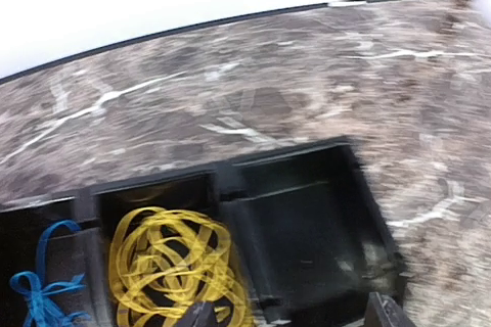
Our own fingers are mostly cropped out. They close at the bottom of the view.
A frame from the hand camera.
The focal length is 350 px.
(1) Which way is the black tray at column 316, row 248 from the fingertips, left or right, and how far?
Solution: right by 1.1 inches
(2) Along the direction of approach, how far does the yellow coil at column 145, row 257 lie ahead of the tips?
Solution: 5.7 inches
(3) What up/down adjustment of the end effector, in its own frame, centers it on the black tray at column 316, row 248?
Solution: down by 6.2 inches
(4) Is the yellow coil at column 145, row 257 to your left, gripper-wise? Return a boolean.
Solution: true
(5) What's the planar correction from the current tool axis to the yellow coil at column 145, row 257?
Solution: left by 4.9 inches / down by 5.0 inches
